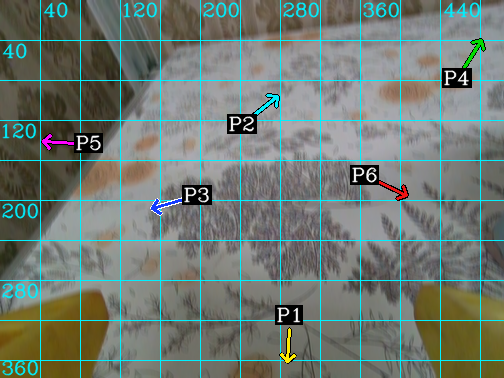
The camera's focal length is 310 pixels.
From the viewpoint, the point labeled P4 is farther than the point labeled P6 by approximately 4 inches.
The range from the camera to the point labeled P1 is 6 inches.
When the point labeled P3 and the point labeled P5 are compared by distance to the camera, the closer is the point labeled P3.
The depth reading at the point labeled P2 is 12 inches.
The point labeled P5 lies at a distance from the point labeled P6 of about 14 inches.
